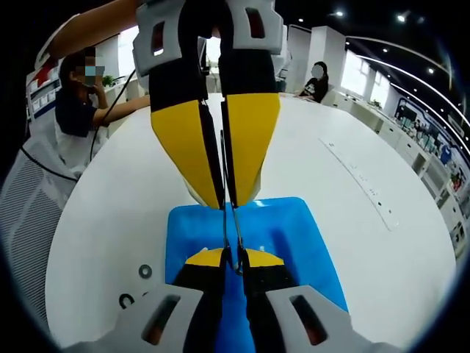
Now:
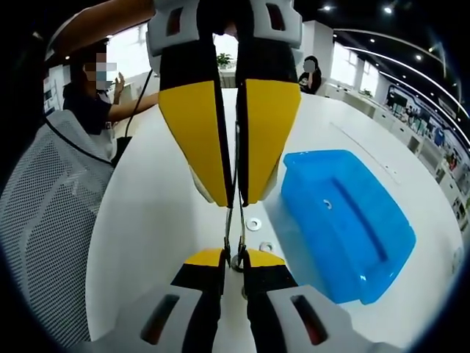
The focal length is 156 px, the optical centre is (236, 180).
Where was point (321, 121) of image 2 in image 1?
[305, 137]
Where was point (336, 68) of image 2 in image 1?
[347, 76]
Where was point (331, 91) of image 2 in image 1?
[339, 100]
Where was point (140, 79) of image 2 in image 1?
hidden
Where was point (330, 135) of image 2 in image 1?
[308, 157]
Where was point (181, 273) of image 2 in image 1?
on the gripper
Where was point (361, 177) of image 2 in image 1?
[308, 246]
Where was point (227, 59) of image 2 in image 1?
hidden
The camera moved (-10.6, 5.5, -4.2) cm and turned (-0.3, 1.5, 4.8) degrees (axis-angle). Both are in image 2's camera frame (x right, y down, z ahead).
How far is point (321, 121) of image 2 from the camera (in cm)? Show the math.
Same point in image 1: (305, 137)
Lens distortion: too large to triangulate
Depth by eye ≈ 40.6 cm
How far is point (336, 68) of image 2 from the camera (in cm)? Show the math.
Same point in image 1: (347, 76)
Lens distortion: too large to triangulate
Depth by eye ≈ 293.1 cm
